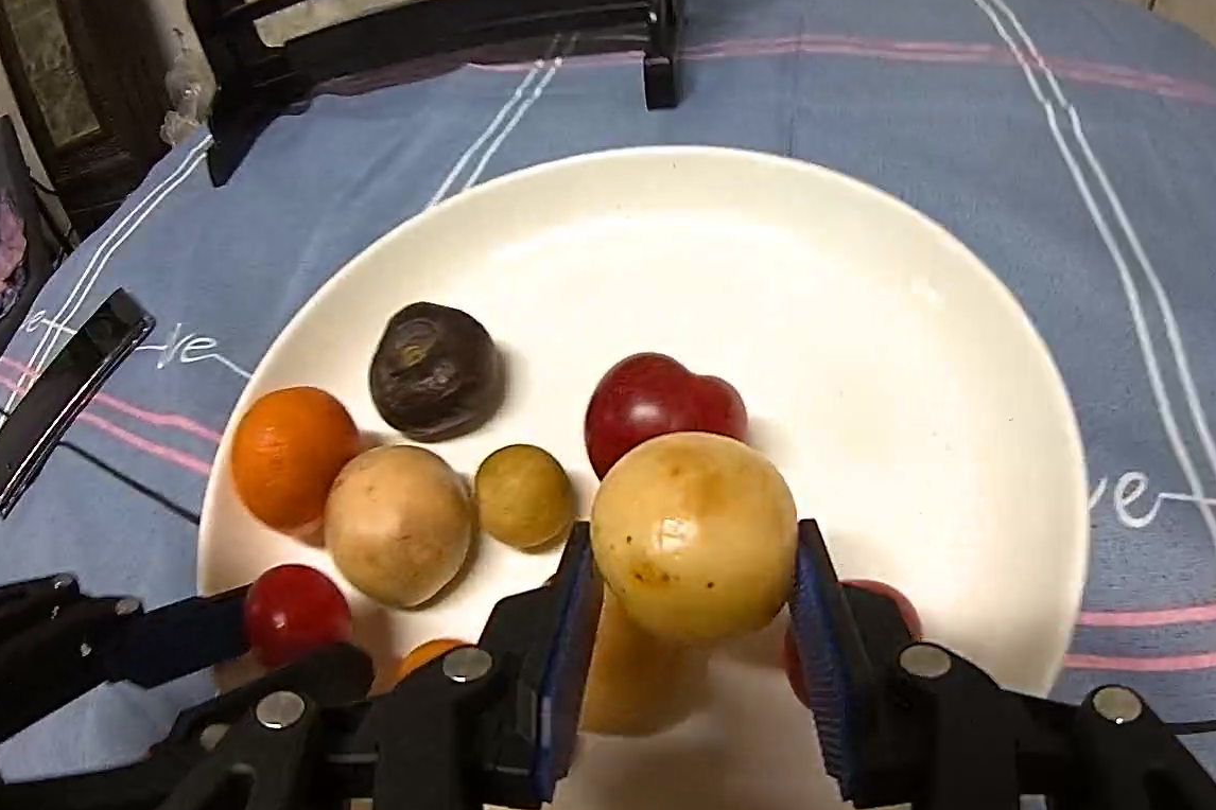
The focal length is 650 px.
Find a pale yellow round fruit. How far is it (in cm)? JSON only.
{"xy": [693, 517], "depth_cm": 9.9}
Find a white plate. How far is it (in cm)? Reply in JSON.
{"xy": [905, 398], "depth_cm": 18.9}
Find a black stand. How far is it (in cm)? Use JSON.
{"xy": [262, 82], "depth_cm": 39.1}
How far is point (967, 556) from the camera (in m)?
0.153
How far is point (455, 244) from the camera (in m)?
0.234
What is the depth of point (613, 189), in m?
0.243
